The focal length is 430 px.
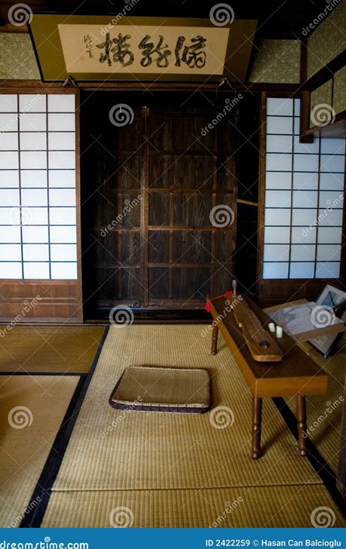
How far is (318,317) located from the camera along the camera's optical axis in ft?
12.5

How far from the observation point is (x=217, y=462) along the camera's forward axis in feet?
6.99

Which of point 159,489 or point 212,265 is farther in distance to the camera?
point 212,265

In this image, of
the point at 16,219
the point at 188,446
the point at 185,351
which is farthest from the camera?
the point at 16,219

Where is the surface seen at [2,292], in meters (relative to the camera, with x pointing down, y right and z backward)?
(0.20, -1.89, -4.71)

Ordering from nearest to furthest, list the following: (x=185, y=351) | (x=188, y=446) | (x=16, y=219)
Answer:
(x=188, y=446) < (x=185, y=351) < (x=16, y=219)

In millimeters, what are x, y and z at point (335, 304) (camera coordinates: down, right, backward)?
(274, 1492, -3920)

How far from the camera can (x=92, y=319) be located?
4.72 metres

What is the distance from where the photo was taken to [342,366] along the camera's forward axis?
131 inches

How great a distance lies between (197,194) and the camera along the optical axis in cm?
528

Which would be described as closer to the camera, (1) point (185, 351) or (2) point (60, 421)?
(2) point (60, 421)

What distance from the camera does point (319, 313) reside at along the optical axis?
386cm

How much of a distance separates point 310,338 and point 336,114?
6.58 feet

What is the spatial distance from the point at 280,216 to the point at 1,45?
3491mm

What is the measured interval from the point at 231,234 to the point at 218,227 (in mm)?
184

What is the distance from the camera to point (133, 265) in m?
5.38

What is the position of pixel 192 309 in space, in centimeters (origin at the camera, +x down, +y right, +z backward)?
(44, 24, -530)

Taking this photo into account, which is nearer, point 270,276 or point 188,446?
point 188,446

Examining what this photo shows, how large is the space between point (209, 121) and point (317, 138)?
1.29 m

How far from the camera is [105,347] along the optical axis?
149 inches

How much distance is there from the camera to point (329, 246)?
4.93 m

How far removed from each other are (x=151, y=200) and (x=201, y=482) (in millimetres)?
3790

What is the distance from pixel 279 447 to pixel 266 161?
10.9 feet
